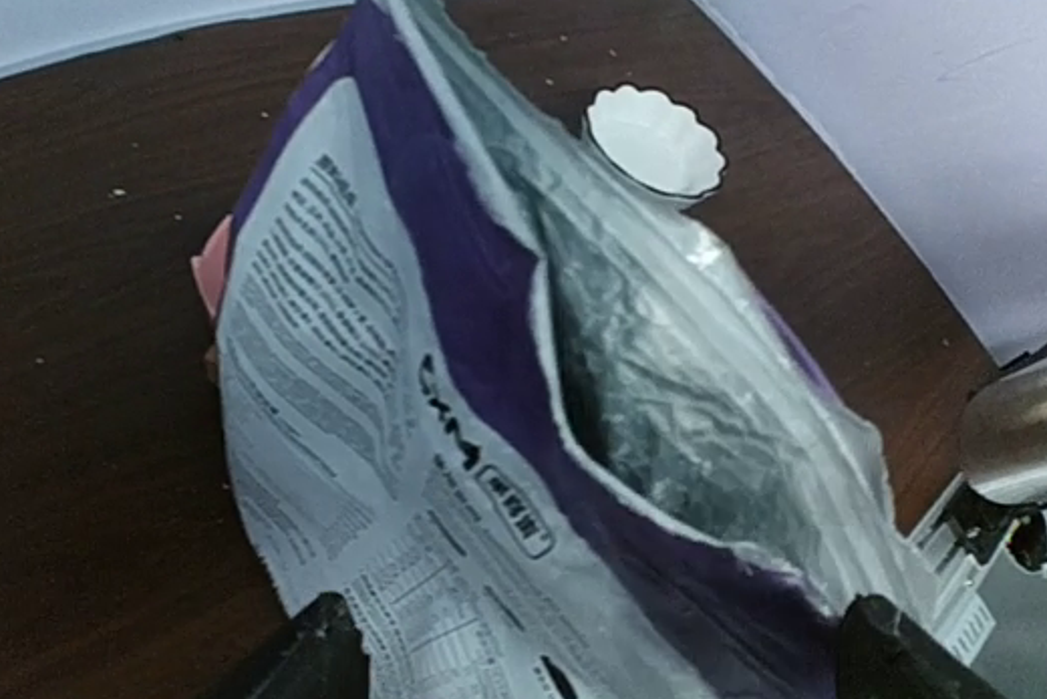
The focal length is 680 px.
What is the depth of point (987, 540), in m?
0.531
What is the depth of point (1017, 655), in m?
0.478
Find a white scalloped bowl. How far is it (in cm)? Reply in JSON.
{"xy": [651, 137], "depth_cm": 63.6}
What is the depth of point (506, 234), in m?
0.117
